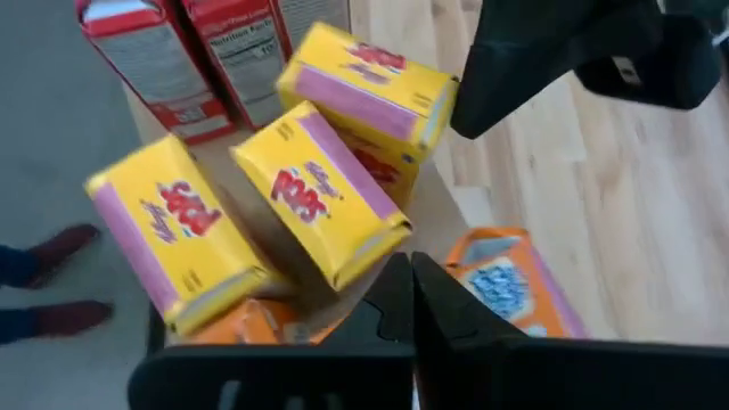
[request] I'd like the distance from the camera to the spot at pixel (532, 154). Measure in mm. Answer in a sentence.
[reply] Relative to the camera, the spot at pixel (532, 154) sits at a depth of 464 mm.
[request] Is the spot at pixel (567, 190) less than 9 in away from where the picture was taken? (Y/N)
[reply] N.
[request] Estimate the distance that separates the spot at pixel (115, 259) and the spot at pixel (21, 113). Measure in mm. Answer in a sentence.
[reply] The distance separating the spot at pixel (115, 259) and the spot at pixel (21, 113) is roughly 696 mm.
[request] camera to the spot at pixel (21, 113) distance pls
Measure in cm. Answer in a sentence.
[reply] From the lens, the spot at pixel (21, 113) is about 134.9 cm away.
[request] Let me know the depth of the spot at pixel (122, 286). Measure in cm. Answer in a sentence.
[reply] From where the picture was taken, the spot at pixel (122, 286) is about 118.6 cm away.
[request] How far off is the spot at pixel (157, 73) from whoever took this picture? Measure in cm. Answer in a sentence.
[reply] The spot at pixel (157, 73) appears at a camera distance of 20.0 cm.
